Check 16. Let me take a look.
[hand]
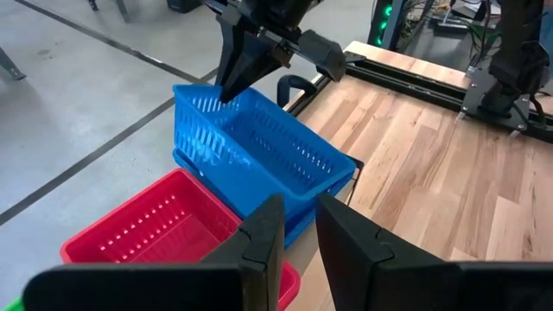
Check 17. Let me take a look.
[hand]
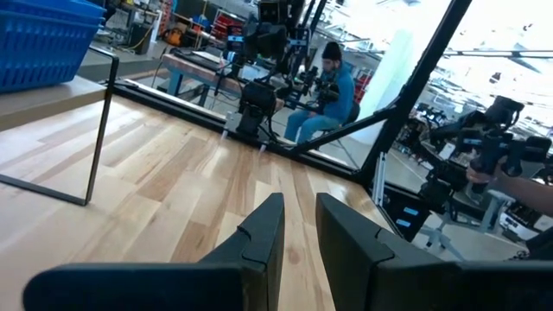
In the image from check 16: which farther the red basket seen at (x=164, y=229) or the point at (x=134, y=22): the point at (x=134, y=22)
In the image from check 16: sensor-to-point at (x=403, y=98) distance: 681 millimetres
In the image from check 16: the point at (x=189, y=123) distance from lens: 258 millimetres
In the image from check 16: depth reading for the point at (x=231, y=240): 66 millimetres
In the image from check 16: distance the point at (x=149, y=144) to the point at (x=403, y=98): 1529 millimetres
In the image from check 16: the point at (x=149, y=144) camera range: 1732 millimetres
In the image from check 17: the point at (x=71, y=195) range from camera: 332 millimetres
